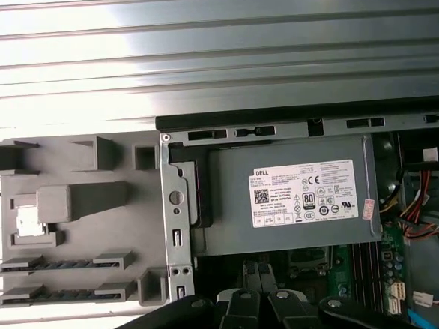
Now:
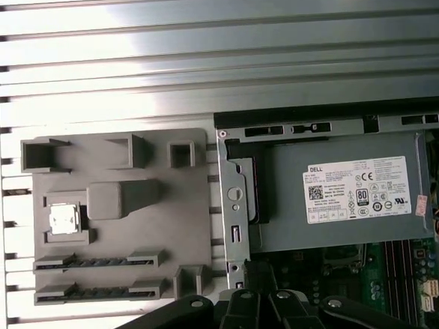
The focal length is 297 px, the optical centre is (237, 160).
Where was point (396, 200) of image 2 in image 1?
[343, 204]
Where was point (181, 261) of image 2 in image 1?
[149, 263]
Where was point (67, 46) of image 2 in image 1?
[36, 48]
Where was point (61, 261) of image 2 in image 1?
[26, 264]
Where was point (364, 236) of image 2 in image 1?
[311, 240]
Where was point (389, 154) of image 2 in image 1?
[335, 157]
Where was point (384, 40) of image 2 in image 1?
[354, 42]
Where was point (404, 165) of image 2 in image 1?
[352, 169]
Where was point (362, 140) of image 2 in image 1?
[309, 143]
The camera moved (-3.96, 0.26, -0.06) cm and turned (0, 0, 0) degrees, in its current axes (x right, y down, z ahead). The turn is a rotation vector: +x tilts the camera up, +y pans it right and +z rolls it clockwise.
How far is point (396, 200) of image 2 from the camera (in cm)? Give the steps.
Match in image 1: (343, 204)
Lens distortion: small
Corrected for the turn = (343, 204) rotated by (0, 0, 0) degrees = (343, 204)
Shift in x = 343 − 396 = -53 px
Pixels from centre = 343 − 237 = 106 px
Depth = (focal length × move right − pixels from centre × move ahead) / shift = (297 × (-3.96) − 106 × (-0.06)) / (-53) = (-1176.12 − (-6.36)) / (-53) = -1169.76 / (-53) = 22.1 cm
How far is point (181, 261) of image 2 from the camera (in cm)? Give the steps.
Match in image 1: (149, 263)
Lens distortion: small
Corrected for the turn = (149, 263) rotated by (0, 0, 0) degrees = (149, 263)
Shift in x = 149 − 181 = -32 px
Pixels from centre = 149 − 237 = -88 px
Depth = (focal length × move right − pixels from centre × move ahead) / shift = (297 × (-3.96) − (-88) × (-0.06)) / (-32) = (-1176.12 − 5.28) / (-32) = -1181.4 / (-32) = 36.9 cm
